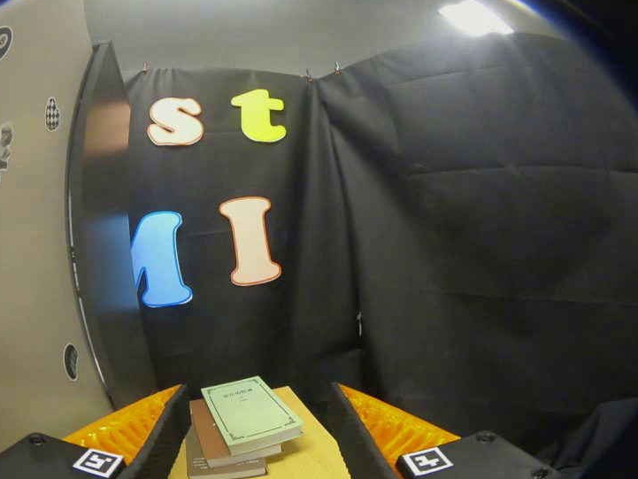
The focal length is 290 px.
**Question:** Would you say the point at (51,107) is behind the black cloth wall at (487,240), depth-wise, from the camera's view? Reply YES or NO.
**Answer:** NO

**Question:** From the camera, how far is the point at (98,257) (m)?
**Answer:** 0.282 meters

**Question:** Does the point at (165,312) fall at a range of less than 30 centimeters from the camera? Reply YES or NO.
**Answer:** NO

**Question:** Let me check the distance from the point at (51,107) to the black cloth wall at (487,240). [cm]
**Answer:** 90.5 centimeters

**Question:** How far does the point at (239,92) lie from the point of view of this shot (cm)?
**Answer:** 85.5 centimeters

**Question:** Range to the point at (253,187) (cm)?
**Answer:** 82.1 centimeters

